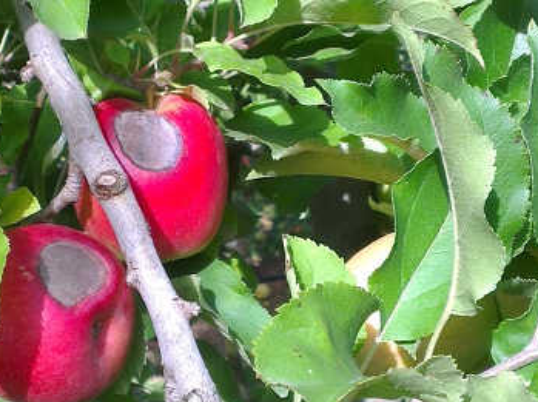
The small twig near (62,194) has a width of 0.3 in.
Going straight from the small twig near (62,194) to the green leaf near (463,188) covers 6.8 in.
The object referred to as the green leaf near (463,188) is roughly 4.5 in long.
